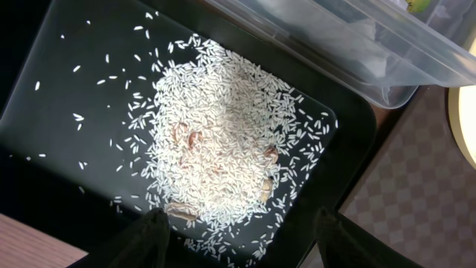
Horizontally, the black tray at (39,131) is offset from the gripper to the left.
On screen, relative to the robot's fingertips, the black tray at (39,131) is higher.
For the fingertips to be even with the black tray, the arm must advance 10.6 cm.
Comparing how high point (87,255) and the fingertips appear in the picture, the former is lower.
